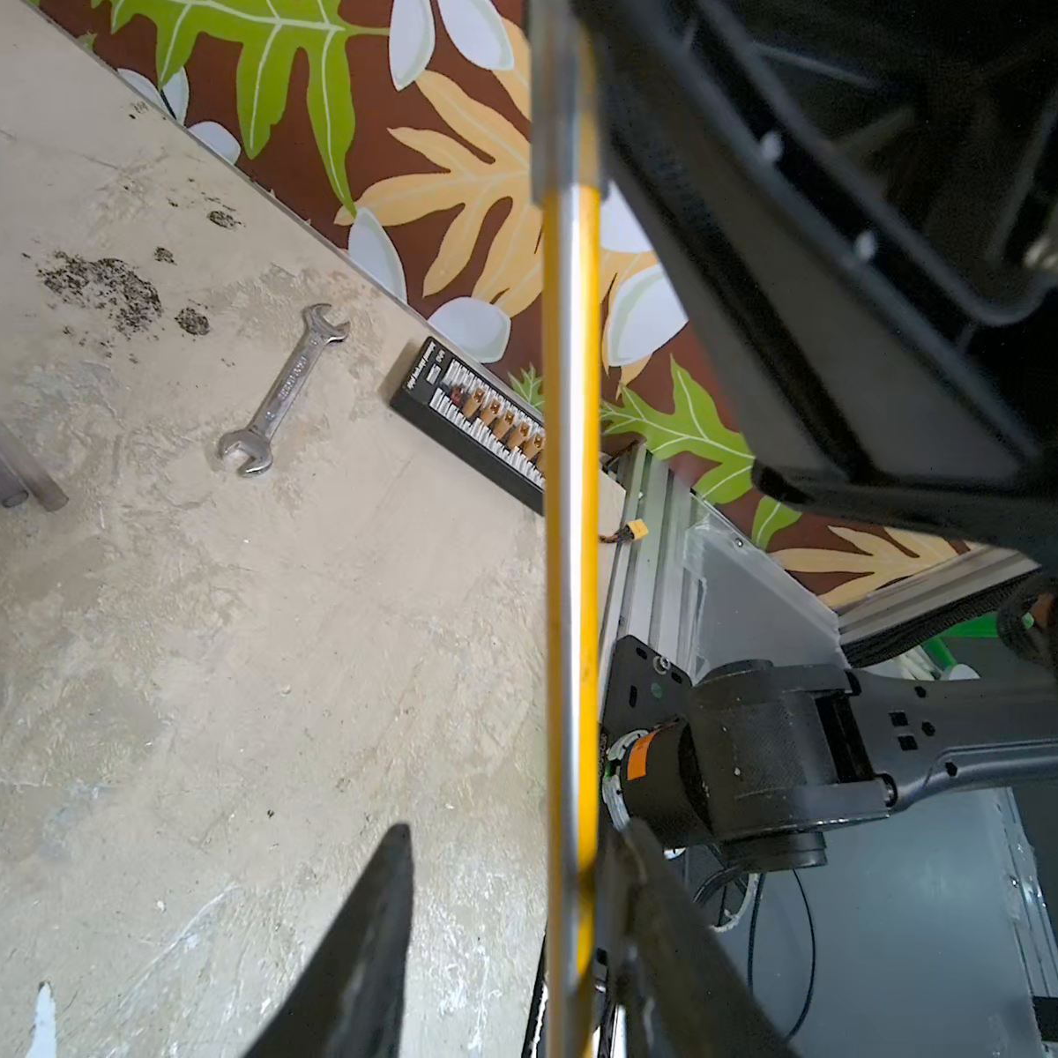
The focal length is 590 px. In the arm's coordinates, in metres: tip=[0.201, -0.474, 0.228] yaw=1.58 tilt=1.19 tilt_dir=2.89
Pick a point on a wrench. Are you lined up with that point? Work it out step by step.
Wrench: at (281, 389)
Going straight down, the gripper lands at: (516, 858)
Error right in the picture ≈ -0.045 m
Error up in the picture ≈ 0.267 m
Picture right, in the arm's axes = (cos(yaw), sin(yaw)) = (cos(1.58), sin(1.58)) = (-0.009, 1.000)
Picture up, in the arm's axes = (-sin(yaw), cos(yaw)) = (-1.000, -0.009)
Move = error right * picture right + error up * picture up = -0.045 * (-0.009, 1.000) + 0.267 * (-1.000, -0.009) = (-0.267, -0.047) m
Target = tip + move = (0.201, -0.474) + (-0.267, -0.047) = (-0.066, -0.521) m
Length of the move = sqrt((-0.267)^2 + (-0.047)^2) = 0.271 m
Lined up (within 0.02 m)? 0.271 >= 0.02, so no
